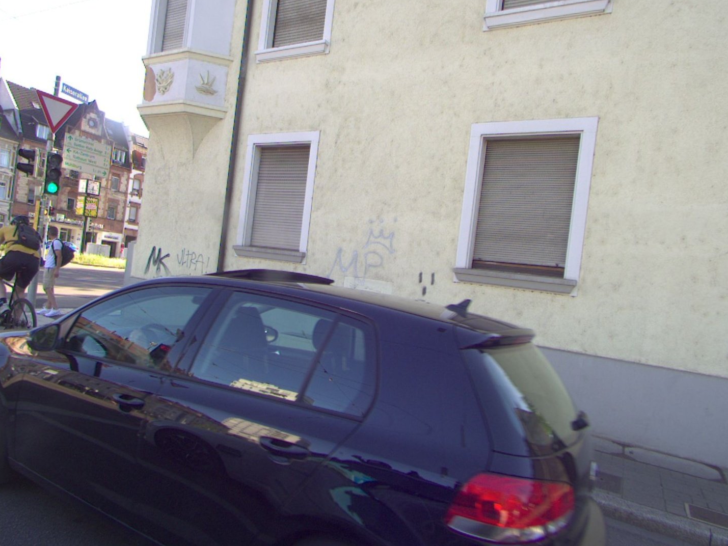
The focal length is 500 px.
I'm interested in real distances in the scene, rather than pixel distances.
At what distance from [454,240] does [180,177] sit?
5639 mm

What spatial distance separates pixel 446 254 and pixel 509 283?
949 mm

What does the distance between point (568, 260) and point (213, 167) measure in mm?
6256

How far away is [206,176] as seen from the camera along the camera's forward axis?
9276 millimetres

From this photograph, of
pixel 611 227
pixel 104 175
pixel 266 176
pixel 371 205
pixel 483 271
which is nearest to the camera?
pixel 611 227

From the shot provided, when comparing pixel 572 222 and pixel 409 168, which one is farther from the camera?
pixel 409 168

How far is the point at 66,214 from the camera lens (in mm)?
56443

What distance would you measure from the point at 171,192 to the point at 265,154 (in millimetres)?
2284

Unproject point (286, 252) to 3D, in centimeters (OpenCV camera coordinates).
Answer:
(-127, -32, 813)

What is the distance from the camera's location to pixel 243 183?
885 centimetres

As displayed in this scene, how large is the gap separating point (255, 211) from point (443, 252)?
3.61 metres

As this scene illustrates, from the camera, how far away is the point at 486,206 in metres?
6.96

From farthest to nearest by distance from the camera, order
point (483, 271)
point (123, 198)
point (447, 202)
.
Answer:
point (123, 198) > point (447, 202) > point (483, 271)

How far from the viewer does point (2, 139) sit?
50.7 m

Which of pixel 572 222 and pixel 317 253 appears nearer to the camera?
pixel 572 222

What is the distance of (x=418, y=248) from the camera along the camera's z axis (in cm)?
722

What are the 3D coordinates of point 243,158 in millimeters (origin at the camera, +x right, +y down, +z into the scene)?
(-2155, -1952, 8846)

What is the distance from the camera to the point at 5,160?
171 ft

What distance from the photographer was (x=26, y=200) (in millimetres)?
53798

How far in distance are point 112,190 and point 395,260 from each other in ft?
214

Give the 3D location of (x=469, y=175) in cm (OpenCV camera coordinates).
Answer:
(142, -127, 692)

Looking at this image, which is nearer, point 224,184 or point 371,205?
point 371,205

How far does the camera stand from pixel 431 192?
715cm
